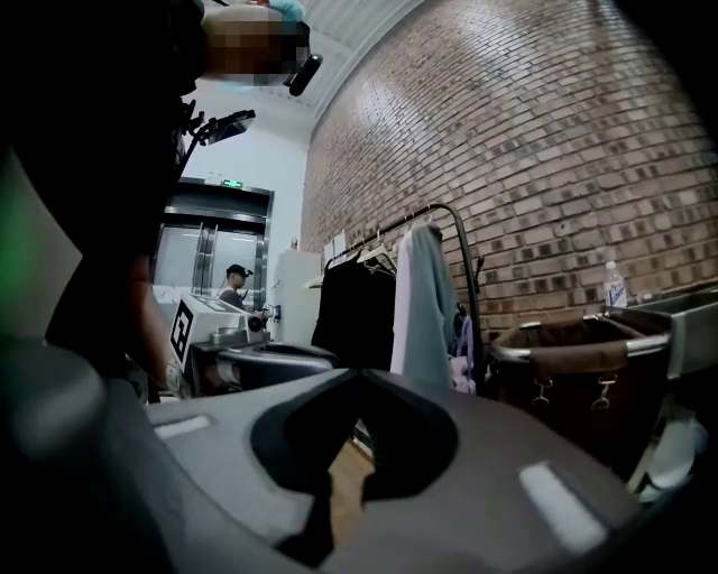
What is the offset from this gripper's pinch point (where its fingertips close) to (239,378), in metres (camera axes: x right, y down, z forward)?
(-0.097, 0.026, 0.011)

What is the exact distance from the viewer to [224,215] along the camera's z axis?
2.155m

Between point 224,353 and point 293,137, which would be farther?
point 293,137

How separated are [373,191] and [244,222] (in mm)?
2301

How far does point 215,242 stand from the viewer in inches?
85.44

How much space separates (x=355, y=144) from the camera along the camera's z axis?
148.3 cm

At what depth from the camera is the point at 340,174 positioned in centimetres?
168.7

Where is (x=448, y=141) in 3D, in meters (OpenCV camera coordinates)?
(0.481, -0.800, 0.703)

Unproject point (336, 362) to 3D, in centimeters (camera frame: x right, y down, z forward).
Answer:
(-2.0, 6.2, 13.1)

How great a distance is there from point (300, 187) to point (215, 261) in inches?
77.11

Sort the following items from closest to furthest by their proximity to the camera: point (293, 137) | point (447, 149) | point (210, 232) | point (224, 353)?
point (224, 353), point (447, 149), point (210, 232), point (293, 137)

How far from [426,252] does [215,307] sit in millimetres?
439

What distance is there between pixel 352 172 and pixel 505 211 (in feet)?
4.666

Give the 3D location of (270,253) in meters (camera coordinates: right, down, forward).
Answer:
(-1.413, -0.520, 2.465)

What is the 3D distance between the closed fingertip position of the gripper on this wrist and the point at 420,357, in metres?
0.286

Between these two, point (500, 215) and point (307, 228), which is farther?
point (307, 228)

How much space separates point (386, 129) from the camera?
1.100 m

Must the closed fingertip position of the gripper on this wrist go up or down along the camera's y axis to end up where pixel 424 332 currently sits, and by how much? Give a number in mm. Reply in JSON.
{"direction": "down", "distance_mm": 45}

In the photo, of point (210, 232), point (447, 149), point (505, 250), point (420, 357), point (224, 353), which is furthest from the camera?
point (210, 232)

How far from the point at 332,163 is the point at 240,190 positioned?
1.672m

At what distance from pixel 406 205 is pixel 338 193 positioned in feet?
3.412

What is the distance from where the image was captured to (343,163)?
1.640 meters

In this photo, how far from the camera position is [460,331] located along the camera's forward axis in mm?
464

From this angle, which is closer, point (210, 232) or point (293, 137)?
point (210, 232)

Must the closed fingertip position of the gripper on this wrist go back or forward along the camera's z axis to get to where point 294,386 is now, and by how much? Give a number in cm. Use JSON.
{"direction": "back", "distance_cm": 3.1}

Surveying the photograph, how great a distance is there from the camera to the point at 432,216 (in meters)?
0.814

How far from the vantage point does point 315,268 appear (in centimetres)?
188.9
